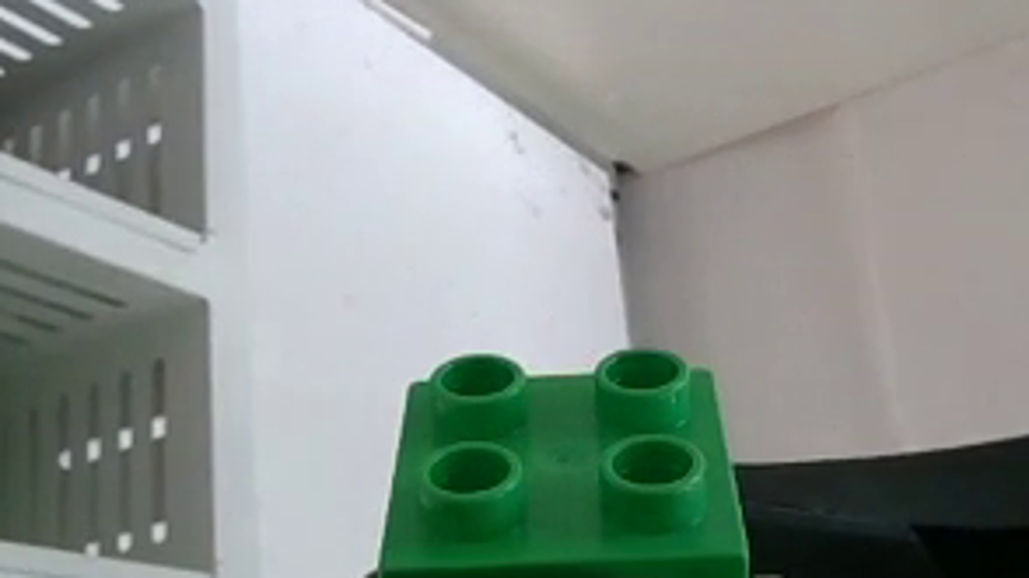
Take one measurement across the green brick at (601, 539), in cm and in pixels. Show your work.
Physical size ≈ 3.1 cm
Edges: (385, 545), (742, 536)
Size in pixels = √((742 − 385)² + (545 − 536)²) = 357 px
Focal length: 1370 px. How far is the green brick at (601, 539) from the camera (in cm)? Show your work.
Depth = focal length × physical size / size in pixels = 1370 × 3.1 / 357 = 11.9 cm
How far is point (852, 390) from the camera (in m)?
0.860
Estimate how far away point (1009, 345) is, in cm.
81.5
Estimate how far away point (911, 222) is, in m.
0.859
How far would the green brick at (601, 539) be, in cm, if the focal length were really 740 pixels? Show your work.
Depth = focal length × physical size / size in pixels = 740 × 3.1 / 357 = 6.4 cm
